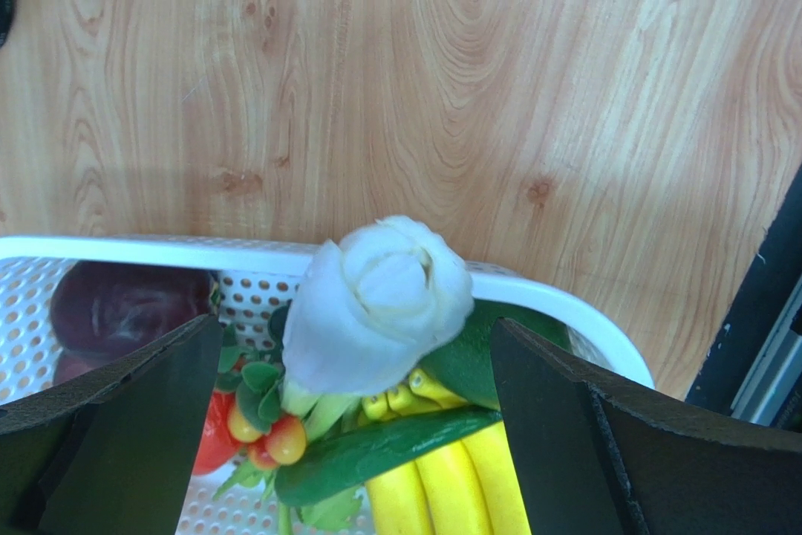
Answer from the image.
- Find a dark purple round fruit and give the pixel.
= (128, 307)
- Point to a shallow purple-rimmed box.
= Can't see any shallow purple-rimmed box
